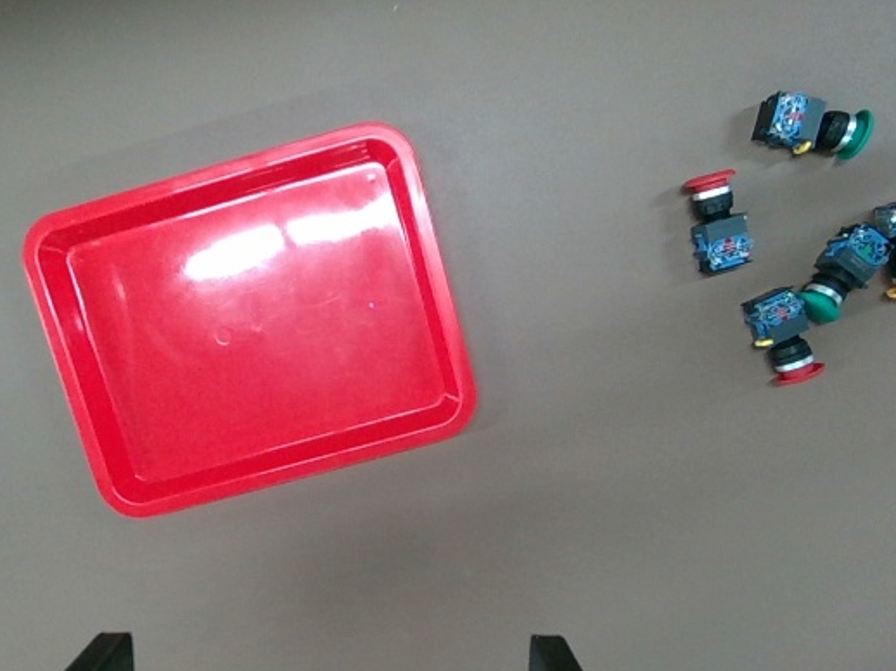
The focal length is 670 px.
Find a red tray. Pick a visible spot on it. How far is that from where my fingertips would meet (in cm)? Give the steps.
Where the fingertips would meet: at (333, 649), depth ≈ 16.4 cm
Red tray: at (251, 320), depth ≈ 57.7 cm
Forward = object depth − fingertip depth = 57.7 − 16.4 = 41.3 cm
Right of the fingertips ≈ -9.6 cm
Down from the fingertips ≈ -12.7 cm
Total distance = √(forward² + right² + down²) = √(41.3² + (-9.6)² + (-12.7)²) = 44.3 cm
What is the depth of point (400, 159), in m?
0.53
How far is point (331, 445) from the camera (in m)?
0.57
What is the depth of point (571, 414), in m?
0.59
